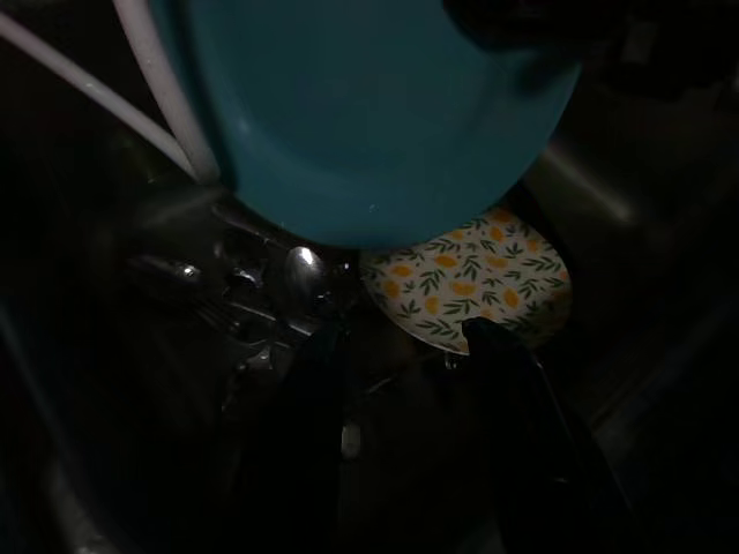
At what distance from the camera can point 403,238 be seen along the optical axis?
22.3 cm

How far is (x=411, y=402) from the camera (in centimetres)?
34.2

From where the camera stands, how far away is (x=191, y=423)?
0.319 metres

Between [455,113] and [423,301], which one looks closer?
[455,113]

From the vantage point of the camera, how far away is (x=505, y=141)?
0.213 metres

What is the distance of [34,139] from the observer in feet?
0.942

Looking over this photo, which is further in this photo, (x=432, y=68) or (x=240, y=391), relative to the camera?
(x=240, y=391)

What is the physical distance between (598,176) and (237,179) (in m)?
0.387

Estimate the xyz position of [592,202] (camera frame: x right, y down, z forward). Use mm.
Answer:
(227, -70, 476)

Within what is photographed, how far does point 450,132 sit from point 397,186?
0.117 ft

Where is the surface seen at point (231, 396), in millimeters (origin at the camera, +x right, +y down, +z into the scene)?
(-100, 90, 337)

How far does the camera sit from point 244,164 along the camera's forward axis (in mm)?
229

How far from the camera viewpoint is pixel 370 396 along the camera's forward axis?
34.1 cm

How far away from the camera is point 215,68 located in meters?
0.190

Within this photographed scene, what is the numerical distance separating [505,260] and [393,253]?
9.3cm

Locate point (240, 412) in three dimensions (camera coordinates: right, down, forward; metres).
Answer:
(-0.091, 0.100, 0.328)

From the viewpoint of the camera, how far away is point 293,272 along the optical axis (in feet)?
1.303

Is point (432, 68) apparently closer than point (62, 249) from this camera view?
Yes

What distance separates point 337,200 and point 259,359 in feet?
0.581

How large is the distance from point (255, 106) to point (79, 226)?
216 millimetres

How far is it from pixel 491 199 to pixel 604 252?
29.7cm
